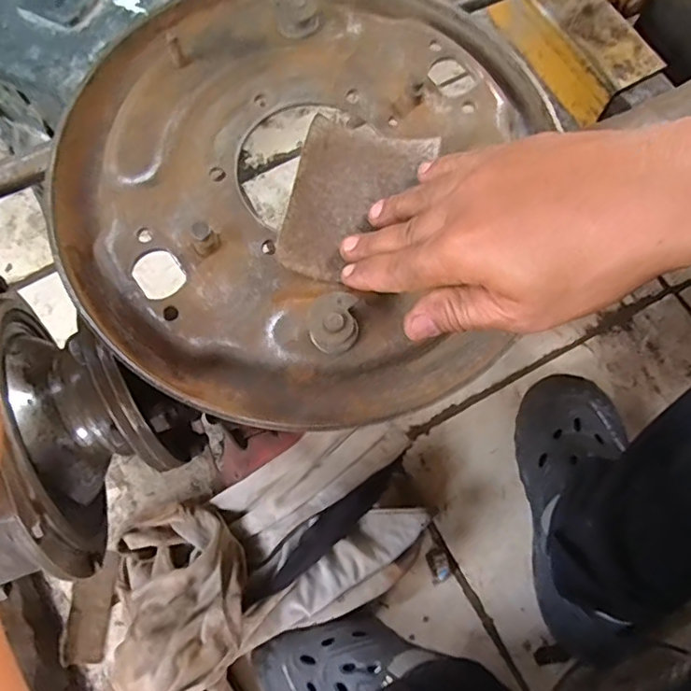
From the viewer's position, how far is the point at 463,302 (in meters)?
0.26

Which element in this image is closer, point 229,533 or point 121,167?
point 121,167

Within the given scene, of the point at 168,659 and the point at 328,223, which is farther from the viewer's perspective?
the point at 168,659

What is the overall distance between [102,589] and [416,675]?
13.87 inches

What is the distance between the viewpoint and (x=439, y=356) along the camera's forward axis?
0.32m

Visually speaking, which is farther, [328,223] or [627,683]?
[627,683]

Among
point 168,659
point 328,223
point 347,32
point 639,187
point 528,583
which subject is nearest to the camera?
point 639,187

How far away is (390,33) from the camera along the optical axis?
0.37 metres

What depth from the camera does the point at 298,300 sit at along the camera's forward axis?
12.26 inches

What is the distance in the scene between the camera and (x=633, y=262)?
20.7 cm

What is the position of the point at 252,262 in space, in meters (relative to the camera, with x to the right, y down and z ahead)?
(-0.052, -0.047, 0.318)

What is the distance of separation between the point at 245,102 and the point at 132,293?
0.14 meters

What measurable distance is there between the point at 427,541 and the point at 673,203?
19.80 inches

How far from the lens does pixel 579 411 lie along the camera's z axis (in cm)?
59.7

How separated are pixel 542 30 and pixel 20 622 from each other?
0.85m

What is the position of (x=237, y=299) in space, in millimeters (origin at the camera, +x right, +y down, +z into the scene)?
(-60, -26, 311)

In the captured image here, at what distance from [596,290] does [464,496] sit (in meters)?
0.46

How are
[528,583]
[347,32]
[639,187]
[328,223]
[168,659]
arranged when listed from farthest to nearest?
[528,583], [168,659], [347,32], [328,223], [639,187]

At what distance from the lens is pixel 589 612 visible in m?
0.51

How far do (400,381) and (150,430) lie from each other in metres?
0.14

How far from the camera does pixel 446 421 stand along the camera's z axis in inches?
25.96

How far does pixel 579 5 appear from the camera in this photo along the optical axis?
61.6cm

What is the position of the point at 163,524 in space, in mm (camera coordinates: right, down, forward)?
(-184, 181, 569)
